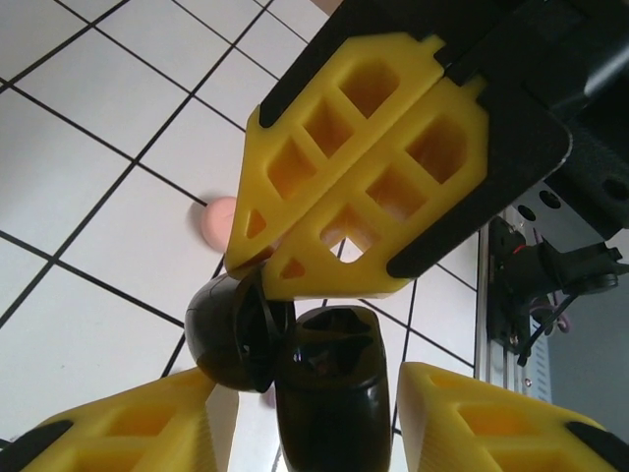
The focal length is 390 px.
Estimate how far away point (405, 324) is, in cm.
40.0
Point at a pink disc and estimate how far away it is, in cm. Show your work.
Location: (217, 220)
Endpoints: (211, 246), (222, 198)
Size in the image = √((222 - 211)² + (246 - 198)²) = 49 px
Physical size ≈ 4.1 cm
Depth = focal length × physical size / size in the image = 390 × 4.1 / 49 = 32.6 cm
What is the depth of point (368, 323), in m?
0.089
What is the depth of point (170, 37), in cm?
38.5
